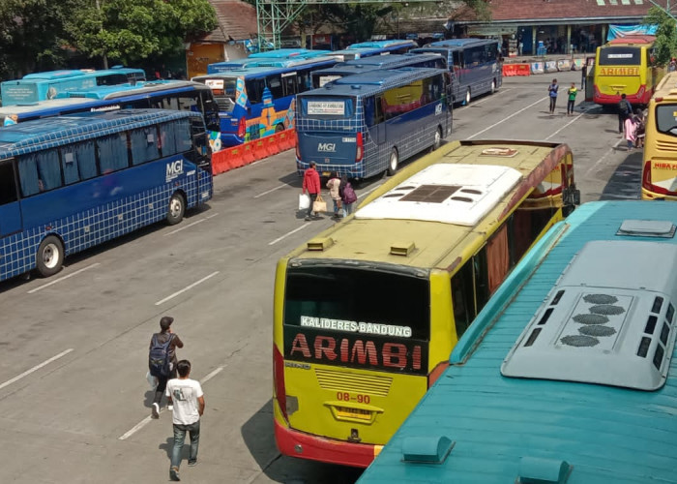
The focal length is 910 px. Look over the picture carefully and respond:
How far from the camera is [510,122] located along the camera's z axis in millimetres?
39062

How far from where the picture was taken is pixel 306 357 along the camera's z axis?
32.9 feet

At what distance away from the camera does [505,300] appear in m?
9.51

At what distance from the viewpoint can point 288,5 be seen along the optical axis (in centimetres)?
5812

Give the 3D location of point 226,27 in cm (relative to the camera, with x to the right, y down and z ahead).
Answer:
(-710, -1362, 5788)

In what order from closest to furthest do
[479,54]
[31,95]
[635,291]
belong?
[635,291], [31,95], [479,54]

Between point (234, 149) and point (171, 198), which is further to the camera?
point (234, 149)

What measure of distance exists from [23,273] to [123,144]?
4.15 metres

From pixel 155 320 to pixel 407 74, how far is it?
55.1ft

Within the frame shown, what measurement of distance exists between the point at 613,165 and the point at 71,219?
59.1 ft

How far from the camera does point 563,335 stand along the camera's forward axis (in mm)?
7586

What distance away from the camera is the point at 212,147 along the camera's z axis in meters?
33.2

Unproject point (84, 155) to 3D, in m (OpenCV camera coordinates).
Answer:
(-5.90, -2.01, 21.17)

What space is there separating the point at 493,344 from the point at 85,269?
14.6 metres

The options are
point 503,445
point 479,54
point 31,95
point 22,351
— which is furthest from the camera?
point 479,54

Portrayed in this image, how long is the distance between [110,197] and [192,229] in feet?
9.24

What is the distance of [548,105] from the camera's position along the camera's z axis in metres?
44.3

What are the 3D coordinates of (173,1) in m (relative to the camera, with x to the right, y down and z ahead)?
(-9.46, -13.78, 52.22)

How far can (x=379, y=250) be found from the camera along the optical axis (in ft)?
32.9

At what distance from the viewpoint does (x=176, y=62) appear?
2256 inches

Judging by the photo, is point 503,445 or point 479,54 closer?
point 503,445

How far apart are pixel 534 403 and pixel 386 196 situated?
6107mm

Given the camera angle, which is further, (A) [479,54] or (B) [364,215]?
(A) [479,54]
